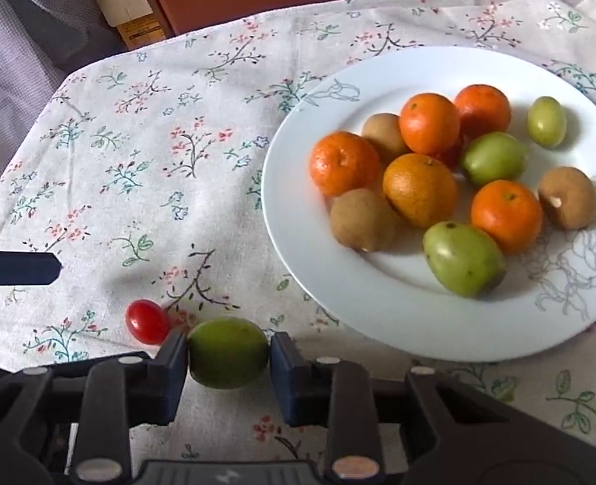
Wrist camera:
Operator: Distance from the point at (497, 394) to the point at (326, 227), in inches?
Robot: 4.3
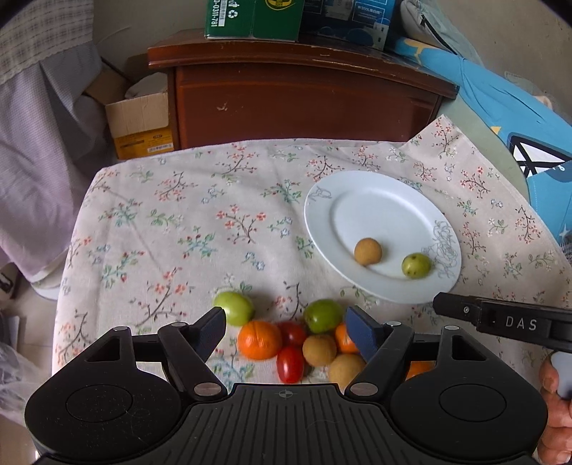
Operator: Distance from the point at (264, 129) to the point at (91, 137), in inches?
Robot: 13.1
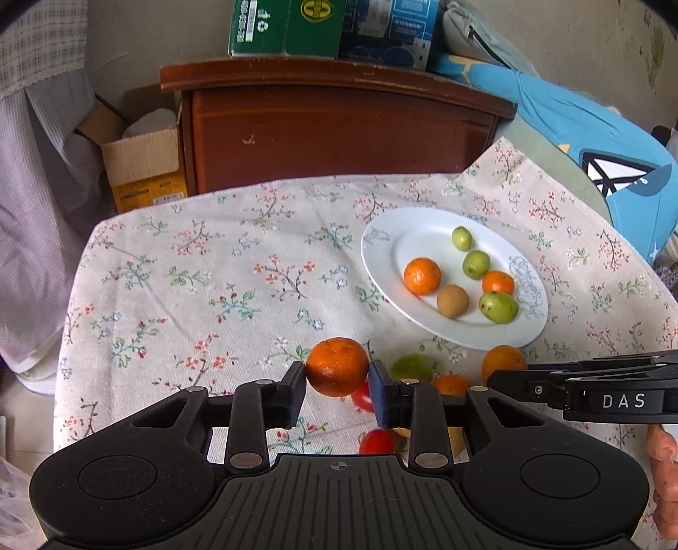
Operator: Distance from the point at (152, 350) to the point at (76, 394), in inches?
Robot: 2.8
